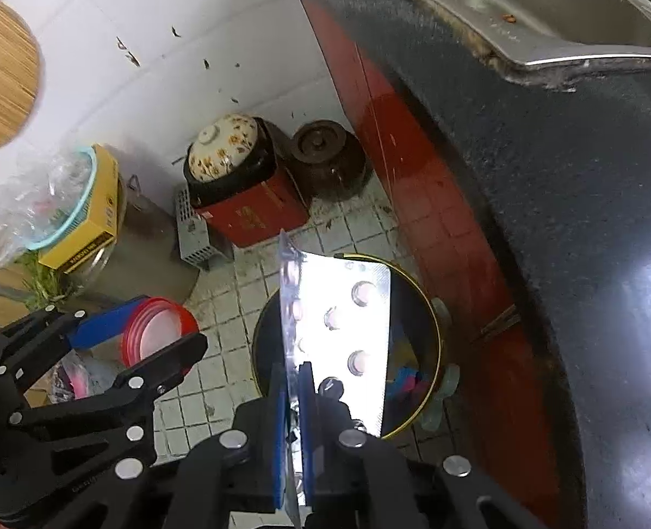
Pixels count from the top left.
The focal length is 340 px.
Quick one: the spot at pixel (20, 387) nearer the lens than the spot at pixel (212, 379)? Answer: yes
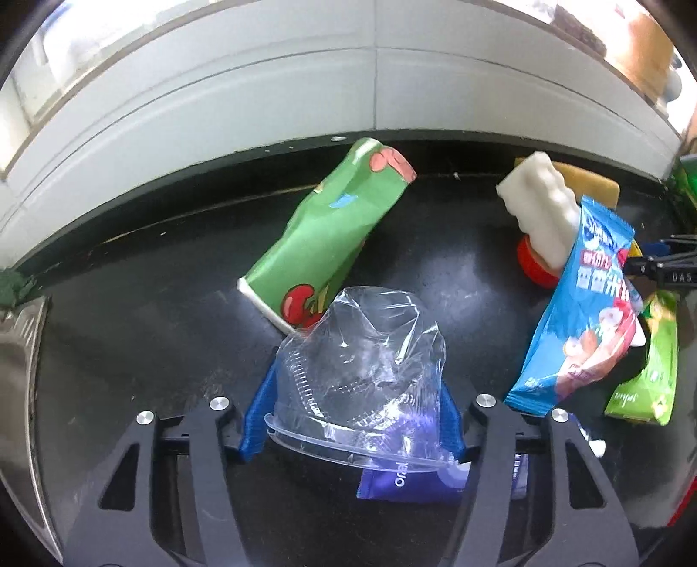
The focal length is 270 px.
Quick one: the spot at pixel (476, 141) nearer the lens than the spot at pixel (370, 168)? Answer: no
